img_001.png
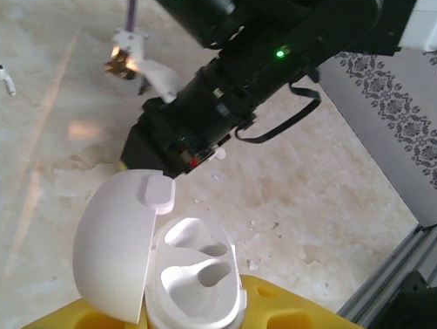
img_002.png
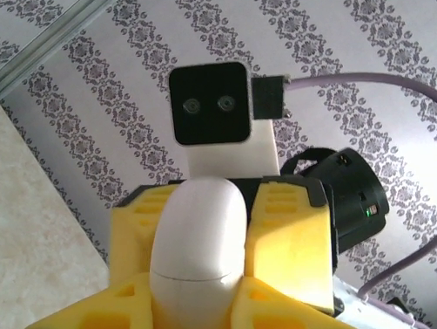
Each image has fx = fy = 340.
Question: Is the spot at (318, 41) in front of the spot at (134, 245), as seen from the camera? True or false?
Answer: false

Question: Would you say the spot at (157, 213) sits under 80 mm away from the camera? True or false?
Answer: false

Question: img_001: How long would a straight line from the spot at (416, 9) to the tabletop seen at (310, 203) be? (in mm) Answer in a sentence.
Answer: The distance is about 346 mm.

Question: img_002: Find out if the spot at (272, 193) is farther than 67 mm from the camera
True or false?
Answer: true

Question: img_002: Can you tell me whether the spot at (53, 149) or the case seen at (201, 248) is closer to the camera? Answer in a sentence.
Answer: The nearer one is the case seen at (201, 248).

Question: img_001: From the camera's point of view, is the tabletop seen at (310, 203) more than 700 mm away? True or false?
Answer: false

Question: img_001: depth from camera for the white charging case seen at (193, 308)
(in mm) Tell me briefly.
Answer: Looks like 67 mm.

